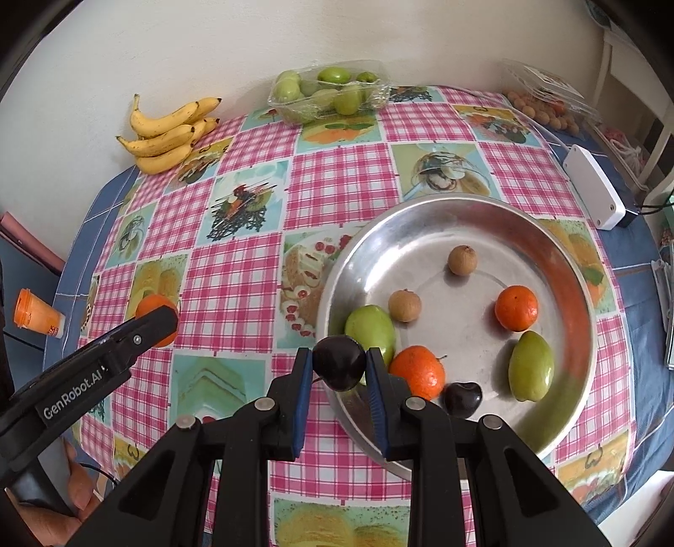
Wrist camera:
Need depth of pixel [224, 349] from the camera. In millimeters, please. About 223 mm from the camera.
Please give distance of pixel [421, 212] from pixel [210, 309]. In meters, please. About 0.223 m apart.
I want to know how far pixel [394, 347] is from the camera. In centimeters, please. That's 17.2 cm.
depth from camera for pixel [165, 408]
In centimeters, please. 20.8 cm or so.
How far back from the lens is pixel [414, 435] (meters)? I'd say 0.069 m.
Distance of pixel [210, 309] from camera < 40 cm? yes
